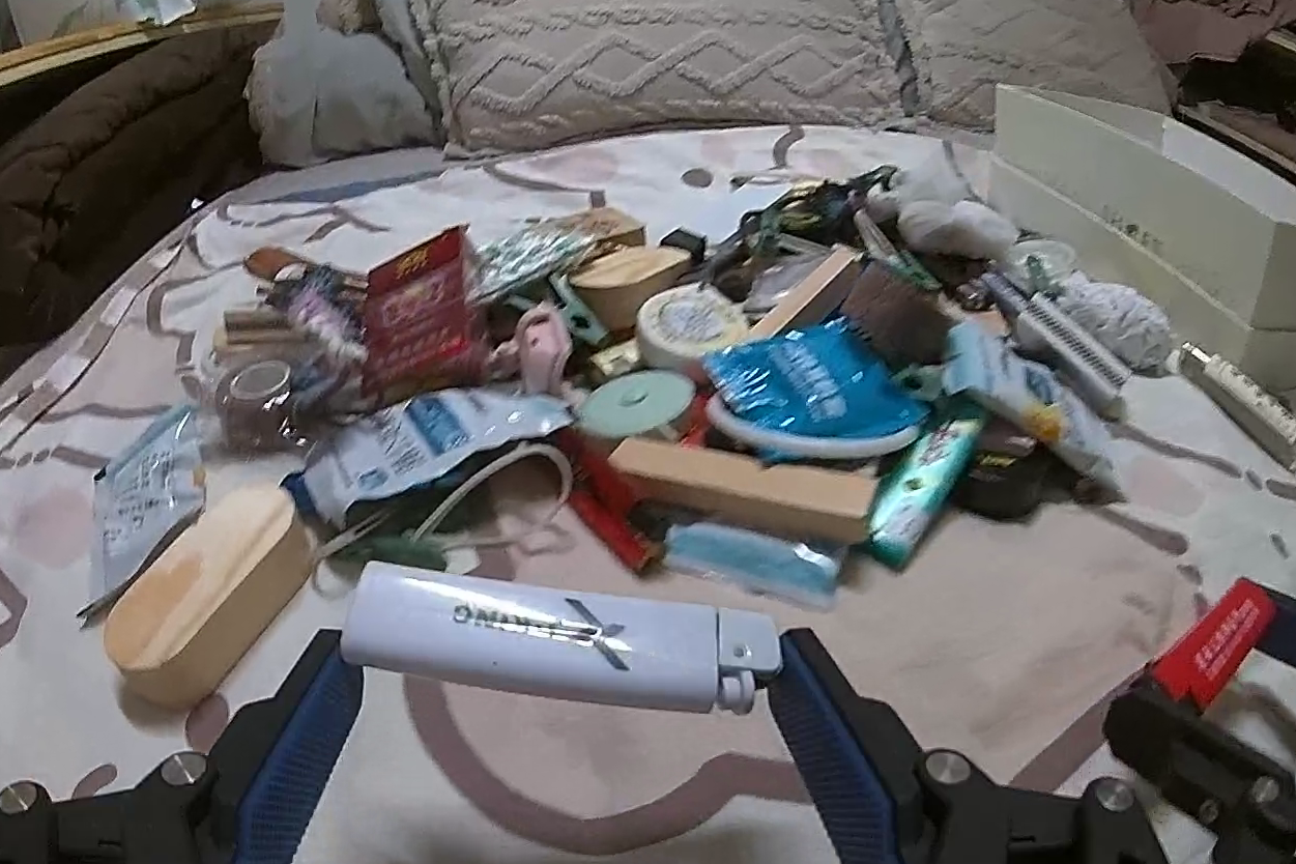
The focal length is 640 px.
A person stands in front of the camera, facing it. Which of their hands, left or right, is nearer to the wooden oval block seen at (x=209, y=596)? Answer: right
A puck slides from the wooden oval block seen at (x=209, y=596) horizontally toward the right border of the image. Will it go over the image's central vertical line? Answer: yes
